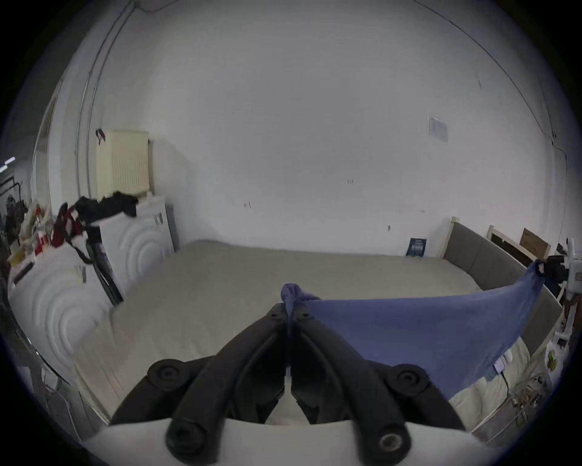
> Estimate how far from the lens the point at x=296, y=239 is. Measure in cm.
114.7 cm
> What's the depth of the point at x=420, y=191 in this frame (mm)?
965 mm
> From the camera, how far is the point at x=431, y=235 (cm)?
107.6 cm
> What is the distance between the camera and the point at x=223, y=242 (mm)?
1191 mm
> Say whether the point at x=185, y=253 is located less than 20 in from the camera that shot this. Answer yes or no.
no
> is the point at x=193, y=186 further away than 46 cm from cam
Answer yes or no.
yes
